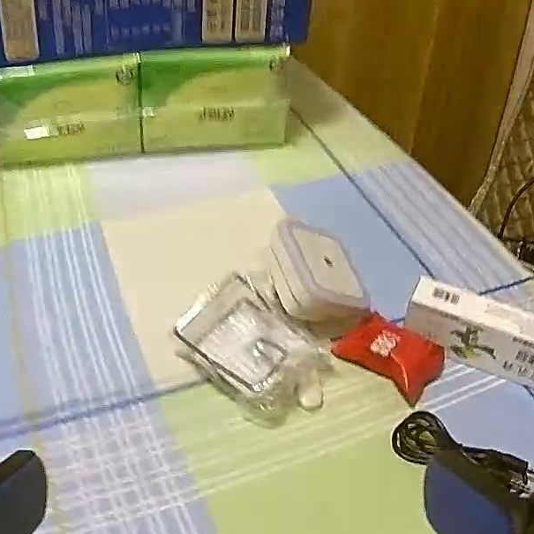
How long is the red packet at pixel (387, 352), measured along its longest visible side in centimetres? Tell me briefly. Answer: Estimated 6.2 cm.
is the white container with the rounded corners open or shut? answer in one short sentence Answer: it looks shut.
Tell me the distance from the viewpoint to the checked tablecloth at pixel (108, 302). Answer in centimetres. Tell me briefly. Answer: Roughly 44.5 cm from the viewpoint.
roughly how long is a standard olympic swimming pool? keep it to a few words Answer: about 50 metres
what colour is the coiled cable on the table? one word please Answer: black
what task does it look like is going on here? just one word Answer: tidying
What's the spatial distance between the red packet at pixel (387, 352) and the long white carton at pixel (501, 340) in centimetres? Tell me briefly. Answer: 7.6 cm or so.
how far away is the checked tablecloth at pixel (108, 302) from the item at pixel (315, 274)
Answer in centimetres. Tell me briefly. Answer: Looks like 14.4 cm.
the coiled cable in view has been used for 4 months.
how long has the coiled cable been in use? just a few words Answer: 4 months
